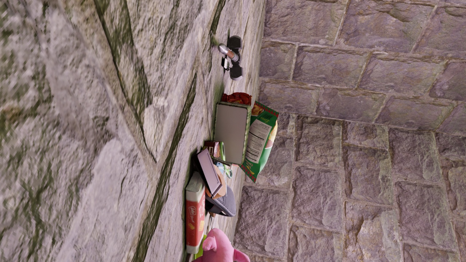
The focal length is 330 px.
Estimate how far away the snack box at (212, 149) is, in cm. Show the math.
Edges: (203, 145), (224, 145)
Real size across the view ≈ 6.3 cm
Size in pixels = 224 − 203 = 21 px
Depth = focal length × real size ÷ size in pixels = 330 × 6.3 ÷ 21 = 99.0 cm
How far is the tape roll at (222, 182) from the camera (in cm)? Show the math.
Edges: (217, 167), (208, 196)
Real size across the view ≈ 8.5 cm
Size in pixels = √((217 − 208)² + (196 − 167)²) = 30 px
Depth = focal length × real size ÷ size in pixels = 330 × 8.5 ÷ 30 = 93.5 cm
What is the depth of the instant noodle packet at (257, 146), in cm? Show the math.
Edges: (267, 106), (251, 180)
Real size across the view ≈ 26.9 cm
Size in pixels = √((267 − 251)² + (180 − 106)²) = 76 px
Depth = focal length × real size ÷ size in pixels = 330 × 26.9 ÷ 76 = 116.8 cm
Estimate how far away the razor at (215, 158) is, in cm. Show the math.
Edges: (201, 148), (230, 166)
Real size across the view ≈ 9.9 cm
Size in pixels = √((230 − 201)² + (166 − 148)²) = 34 px
Depth = focal length × real size ÷ size in pixels = 330 × 9.9 ÷ 34 = 96.1 cm
